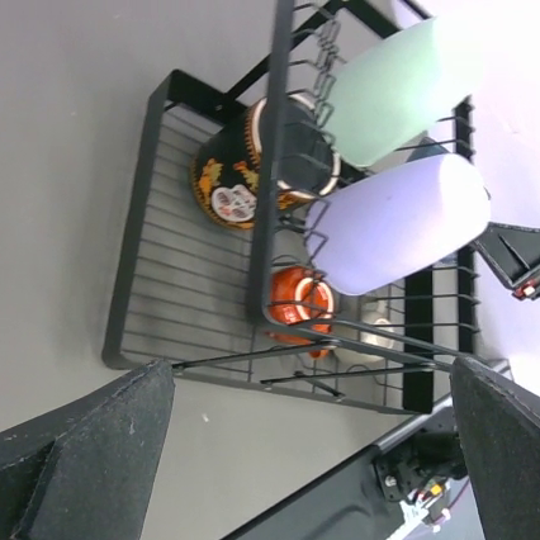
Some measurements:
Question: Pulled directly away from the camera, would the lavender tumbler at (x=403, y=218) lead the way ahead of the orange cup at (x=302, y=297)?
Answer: no

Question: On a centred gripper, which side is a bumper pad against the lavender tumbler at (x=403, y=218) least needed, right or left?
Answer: left

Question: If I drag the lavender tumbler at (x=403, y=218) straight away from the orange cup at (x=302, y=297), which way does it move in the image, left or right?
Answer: right

